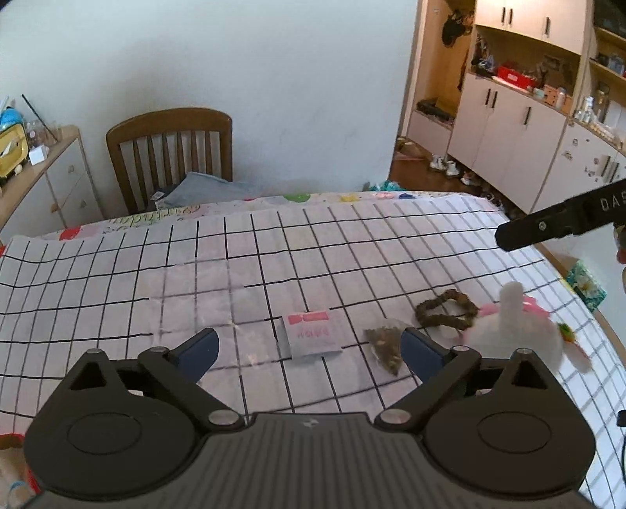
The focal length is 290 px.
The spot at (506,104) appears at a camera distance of 1559 millimetres.
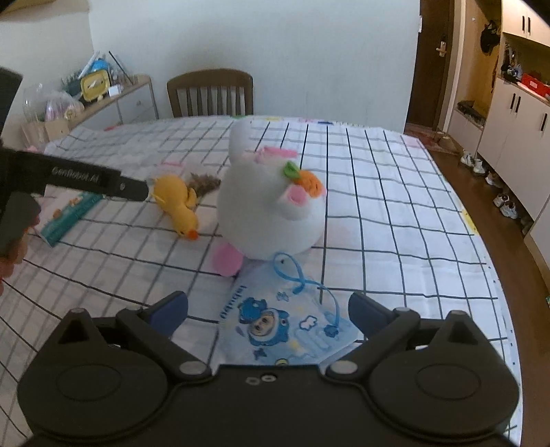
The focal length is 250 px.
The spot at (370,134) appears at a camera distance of 444 millimetres.
